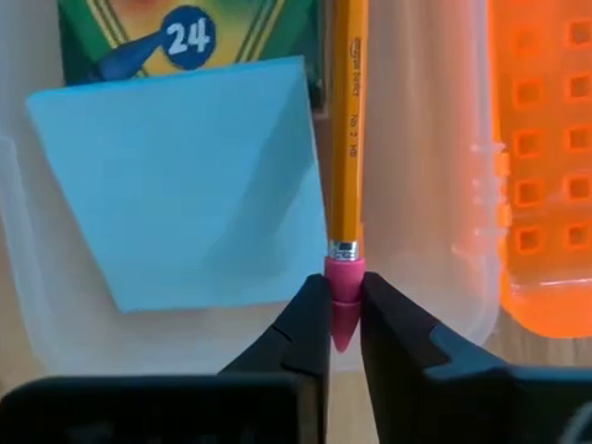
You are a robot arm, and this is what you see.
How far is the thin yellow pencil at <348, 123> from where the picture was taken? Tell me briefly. Estimated at 3.7 in.
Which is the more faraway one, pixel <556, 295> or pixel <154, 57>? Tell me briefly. Pixel <556, 295> is the farther one.
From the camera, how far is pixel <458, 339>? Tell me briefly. That's 2.7 in.
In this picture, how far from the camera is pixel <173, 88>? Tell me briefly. The depth is 4.1 in.
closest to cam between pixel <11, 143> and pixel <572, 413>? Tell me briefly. Pretty sure it's pixel <572, 413>.
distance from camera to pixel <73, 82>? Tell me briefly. About 4.3 in from the camera.
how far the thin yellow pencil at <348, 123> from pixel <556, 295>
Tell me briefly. Estimated: 4.2 in.
